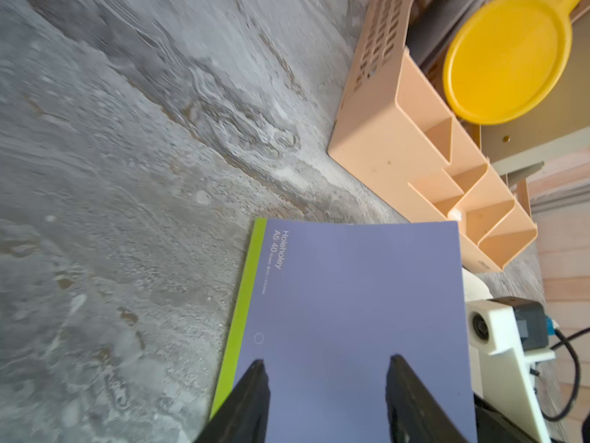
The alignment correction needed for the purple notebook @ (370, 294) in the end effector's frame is 1.1 inches to the right and 0.9 inches down.
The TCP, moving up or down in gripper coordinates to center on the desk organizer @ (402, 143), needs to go 2.0 inches up.
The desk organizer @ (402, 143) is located 7.2 inches from the end effector's fingertips.
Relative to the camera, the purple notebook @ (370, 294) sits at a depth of 6.4 inches.
